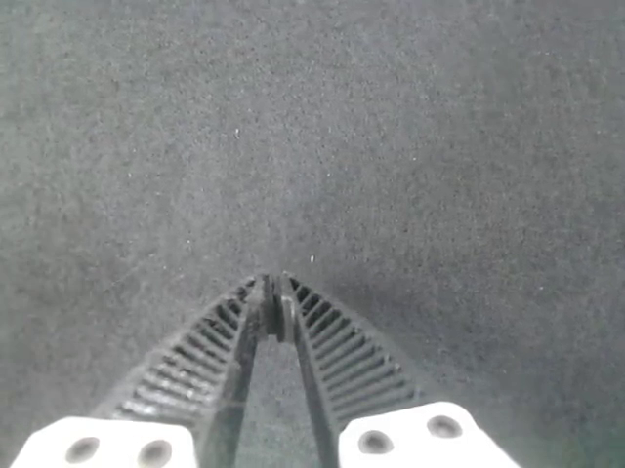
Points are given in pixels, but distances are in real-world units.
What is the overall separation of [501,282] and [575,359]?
1.20 inches

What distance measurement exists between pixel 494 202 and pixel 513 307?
32 millimetres

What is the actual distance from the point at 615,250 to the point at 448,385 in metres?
0.064

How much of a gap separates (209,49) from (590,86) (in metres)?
0.120

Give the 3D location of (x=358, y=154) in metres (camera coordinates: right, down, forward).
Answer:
(0.017, -0.023, 0.141)

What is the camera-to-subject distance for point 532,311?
0.133 m

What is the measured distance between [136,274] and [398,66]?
0.356ft

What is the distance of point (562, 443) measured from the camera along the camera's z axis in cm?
13.1

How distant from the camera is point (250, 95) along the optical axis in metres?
0.145

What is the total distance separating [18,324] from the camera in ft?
0.498

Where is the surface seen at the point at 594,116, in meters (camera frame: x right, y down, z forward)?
(0.086, -0.033, 0.133)

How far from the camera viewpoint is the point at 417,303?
137mm

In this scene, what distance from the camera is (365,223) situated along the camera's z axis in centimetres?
13.9

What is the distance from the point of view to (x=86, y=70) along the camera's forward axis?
5.98 inches

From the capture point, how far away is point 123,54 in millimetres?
151

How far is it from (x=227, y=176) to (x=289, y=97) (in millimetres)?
33

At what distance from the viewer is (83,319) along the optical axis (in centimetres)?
14.9

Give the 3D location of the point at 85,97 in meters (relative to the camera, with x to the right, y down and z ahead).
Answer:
(-0.075, -0.044, 0.152)
